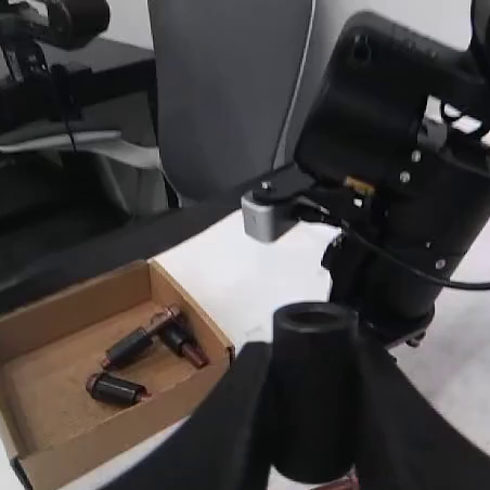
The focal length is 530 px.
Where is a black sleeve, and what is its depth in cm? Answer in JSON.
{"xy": [308, 401], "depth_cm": 10.4}
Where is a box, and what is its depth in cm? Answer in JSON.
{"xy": [22, 324], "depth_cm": 44.6}
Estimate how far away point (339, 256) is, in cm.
30.8
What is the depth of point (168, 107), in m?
1.186
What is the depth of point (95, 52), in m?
1.415
